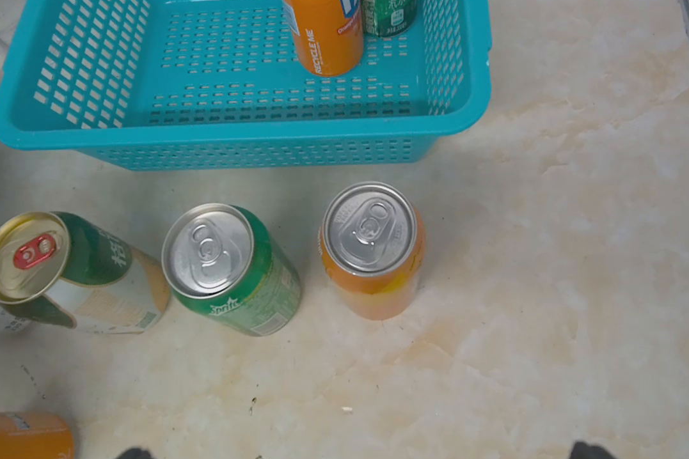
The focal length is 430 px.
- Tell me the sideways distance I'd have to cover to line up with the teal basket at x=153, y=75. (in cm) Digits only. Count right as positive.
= -21.5
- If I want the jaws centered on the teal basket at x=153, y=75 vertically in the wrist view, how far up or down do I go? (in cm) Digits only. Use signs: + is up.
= +0.9
